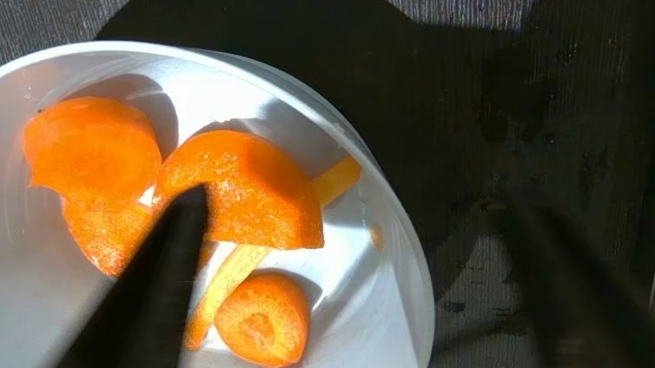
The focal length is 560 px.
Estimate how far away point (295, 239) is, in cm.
14.4
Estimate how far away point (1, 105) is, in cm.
11.9
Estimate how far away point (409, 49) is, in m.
0.139
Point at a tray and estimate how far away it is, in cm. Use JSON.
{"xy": [494, 12], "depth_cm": 13.2}
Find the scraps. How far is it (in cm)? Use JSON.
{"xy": [242, 196], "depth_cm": 14.1}
